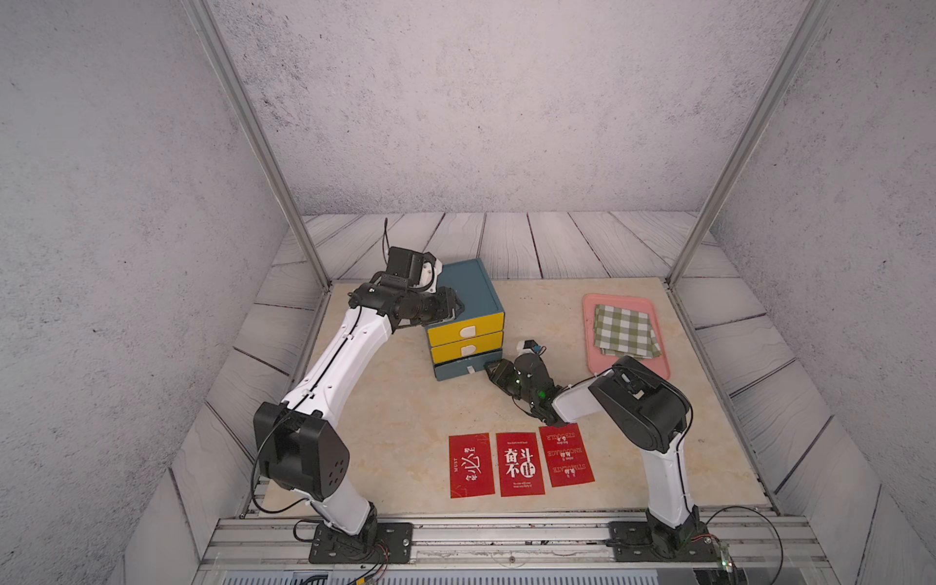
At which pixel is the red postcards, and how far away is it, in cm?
(566, 459), 85.6 cm
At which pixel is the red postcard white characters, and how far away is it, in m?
(519, 465), 0.848 m
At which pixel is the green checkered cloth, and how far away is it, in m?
(618, 332), 1.081 m
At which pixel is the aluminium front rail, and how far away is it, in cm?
(256, 543), 75.9 cm
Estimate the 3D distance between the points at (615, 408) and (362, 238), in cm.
90.3
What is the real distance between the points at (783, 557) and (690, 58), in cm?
104.0
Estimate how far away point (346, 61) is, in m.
0.791
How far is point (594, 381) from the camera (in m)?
0.596
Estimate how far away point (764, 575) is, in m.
0.709
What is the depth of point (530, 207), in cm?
107.0
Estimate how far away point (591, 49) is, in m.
0.779
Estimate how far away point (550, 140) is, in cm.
92.1
